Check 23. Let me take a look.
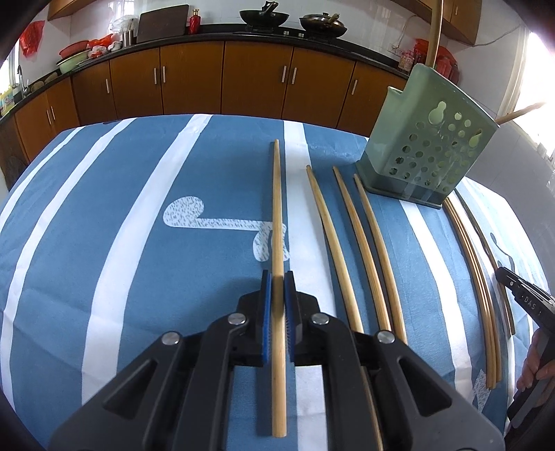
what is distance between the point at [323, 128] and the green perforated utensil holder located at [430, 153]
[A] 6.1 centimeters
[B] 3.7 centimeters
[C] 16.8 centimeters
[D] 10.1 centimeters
C
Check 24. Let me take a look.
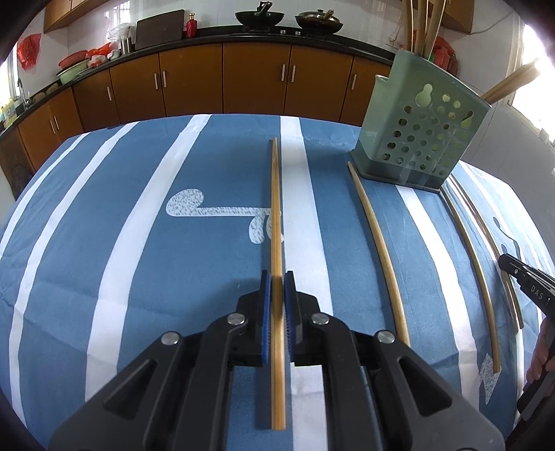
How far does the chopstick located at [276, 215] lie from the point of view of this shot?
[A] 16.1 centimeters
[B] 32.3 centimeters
A
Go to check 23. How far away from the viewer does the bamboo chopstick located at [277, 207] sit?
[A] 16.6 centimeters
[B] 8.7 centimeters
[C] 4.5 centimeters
A
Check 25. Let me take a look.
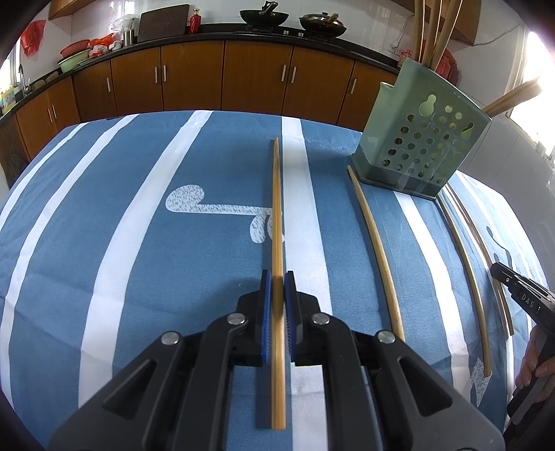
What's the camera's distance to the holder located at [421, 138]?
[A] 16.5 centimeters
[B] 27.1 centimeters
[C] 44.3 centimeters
A
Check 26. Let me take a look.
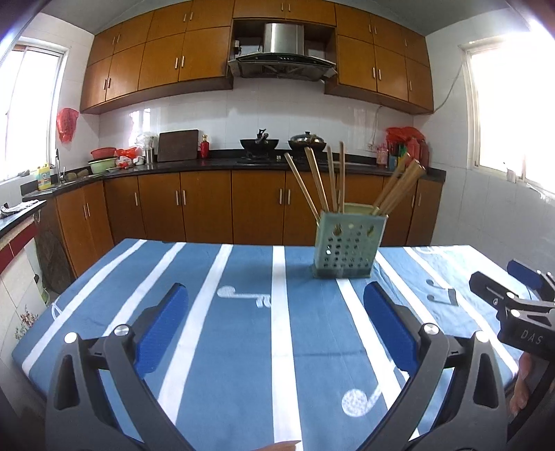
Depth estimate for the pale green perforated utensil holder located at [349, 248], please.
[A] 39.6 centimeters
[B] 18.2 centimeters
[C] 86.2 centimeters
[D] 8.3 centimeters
A
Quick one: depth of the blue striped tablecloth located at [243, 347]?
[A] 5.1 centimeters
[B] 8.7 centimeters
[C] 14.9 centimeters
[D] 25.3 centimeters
D
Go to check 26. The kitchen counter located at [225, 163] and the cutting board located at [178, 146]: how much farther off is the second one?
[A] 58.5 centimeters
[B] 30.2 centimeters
B
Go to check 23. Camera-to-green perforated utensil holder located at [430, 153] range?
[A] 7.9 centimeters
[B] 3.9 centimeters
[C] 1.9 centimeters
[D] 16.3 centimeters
D
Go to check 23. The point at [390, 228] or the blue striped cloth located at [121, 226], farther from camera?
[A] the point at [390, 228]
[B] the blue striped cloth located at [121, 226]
A
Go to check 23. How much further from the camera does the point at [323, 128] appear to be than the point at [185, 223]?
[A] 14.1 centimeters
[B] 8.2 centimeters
A
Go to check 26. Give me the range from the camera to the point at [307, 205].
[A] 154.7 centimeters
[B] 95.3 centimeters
A
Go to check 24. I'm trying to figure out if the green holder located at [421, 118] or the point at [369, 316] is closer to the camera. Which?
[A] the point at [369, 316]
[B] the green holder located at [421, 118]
A
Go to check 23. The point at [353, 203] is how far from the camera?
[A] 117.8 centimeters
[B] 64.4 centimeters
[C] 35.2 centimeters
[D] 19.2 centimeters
D
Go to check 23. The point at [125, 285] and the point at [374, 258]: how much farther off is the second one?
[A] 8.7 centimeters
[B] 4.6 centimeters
B
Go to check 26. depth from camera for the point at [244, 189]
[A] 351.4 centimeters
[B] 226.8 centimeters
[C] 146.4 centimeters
C
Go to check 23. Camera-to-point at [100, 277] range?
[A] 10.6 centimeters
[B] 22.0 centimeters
A
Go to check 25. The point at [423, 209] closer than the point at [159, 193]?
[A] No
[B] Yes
A
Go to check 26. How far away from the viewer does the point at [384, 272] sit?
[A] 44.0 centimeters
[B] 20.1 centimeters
A
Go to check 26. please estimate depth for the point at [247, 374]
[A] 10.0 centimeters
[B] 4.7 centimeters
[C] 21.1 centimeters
C
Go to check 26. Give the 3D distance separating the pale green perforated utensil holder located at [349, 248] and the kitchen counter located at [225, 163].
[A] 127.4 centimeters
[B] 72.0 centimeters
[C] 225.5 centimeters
A
